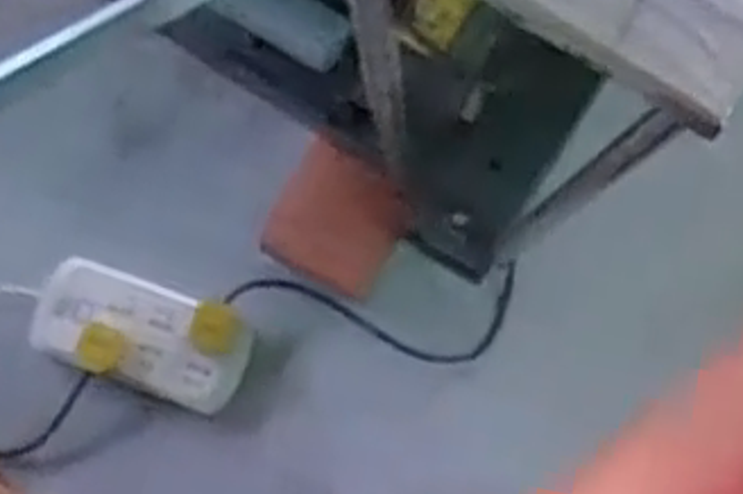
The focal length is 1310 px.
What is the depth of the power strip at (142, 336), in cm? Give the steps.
Opposite edges: (37, 295), (244, 373)
Actual size ≈ 22.0 cm
Size in the image = √((244 - 37)² + (373 - 295)²) = 221 px
Distance from the camera = focal length × actual size / size in the image = 1310 × 22.0 / 221 = 130.4 cm
